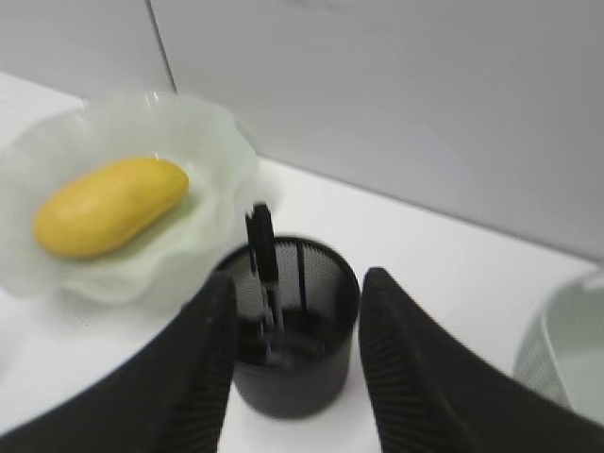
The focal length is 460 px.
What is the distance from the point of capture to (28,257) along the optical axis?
0.351 metres

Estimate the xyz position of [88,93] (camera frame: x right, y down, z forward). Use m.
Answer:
(-0.239, -0.127, 0.517)

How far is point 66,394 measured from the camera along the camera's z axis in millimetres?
307

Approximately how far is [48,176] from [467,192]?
35.4cm

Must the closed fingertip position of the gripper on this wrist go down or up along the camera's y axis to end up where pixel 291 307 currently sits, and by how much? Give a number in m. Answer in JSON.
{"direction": "down", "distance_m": 0.039}

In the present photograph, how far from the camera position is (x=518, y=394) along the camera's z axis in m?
0.068

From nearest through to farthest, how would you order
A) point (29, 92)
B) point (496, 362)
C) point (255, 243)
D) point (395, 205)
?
point (255, 243) → point (496, 362) → point (395, 205) → point (29, 92)

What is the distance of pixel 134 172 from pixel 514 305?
0.301 m

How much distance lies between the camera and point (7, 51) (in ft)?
1.745

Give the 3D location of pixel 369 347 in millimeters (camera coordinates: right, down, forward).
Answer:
(15, 33, 109)

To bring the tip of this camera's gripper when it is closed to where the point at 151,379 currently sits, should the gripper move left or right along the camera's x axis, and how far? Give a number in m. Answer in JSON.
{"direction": "left", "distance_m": 0.023}

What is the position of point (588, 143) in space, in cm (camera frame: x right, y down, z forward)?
(17.4, -4.0, 28.6)

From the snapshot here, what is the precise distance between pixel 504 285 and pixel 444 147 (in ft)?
0.356

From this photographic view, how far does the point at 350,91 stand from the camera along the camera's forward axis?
34.2 cm

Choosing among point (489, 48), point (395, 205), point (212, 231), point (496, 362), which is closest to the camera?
point (489, 48)

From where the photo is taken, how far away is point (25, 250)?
354 millimetres

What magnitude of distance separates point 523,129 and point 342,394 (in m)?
0.205

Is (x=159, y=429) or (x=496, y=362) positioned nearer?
(x=159, y=429)

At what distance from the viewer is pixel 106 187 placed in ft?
1.168

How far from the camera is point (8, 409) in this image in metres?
0.303

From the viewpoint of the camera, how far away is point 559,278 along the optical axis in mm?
340

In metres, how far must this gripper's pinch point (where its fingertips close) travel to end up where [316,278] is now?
0.157

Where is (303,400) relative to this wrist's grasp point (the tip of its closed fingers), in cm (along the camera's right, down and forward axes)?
(0.1, 7.9, 13.2)

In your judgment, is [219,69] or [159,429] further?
[219,69]

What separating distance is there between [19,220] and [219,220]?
0.164m

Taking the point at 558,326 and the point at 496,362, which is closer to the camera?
the point at 558,326

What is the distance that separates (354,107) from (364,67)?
0.123 feet
